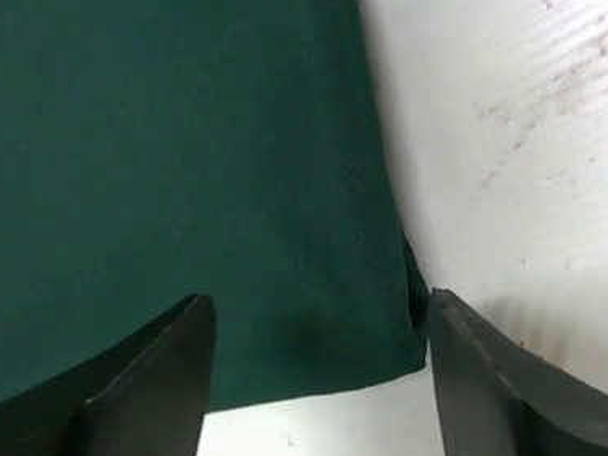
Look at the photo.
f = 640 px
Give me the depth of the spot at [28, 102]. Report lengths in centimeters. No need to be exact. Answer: 26 cm.
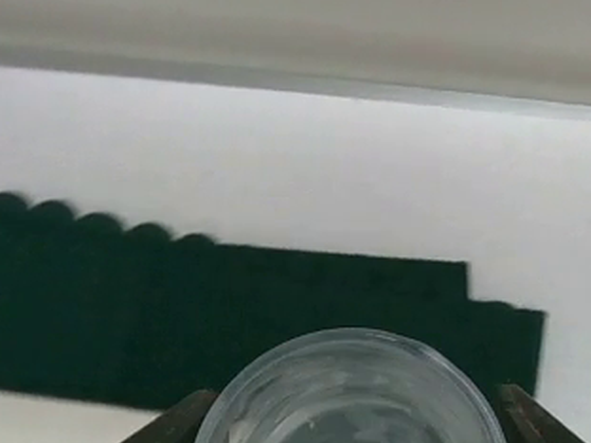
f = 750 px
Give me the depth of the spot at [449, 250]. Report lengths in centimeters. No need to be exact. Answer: 50 cm.
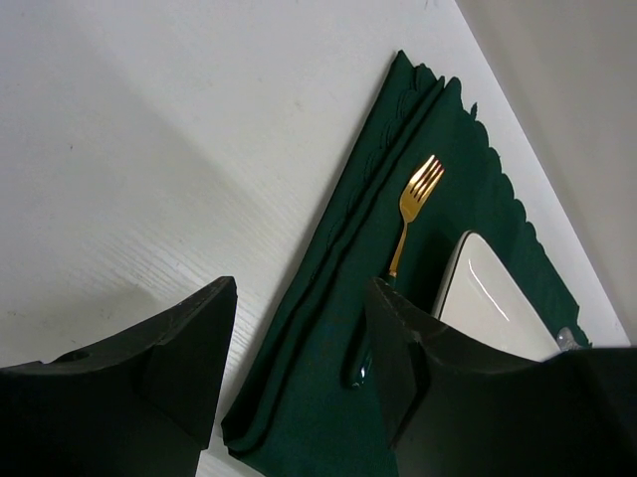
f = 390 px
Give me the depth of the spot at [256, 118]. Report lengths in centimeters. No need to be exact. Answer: 23 cm.
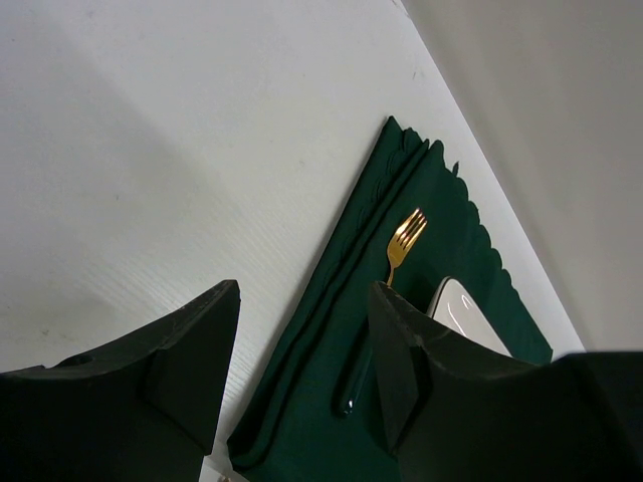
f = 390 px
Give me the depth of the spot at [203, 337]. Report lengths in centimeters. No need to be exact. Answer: 10 cm.
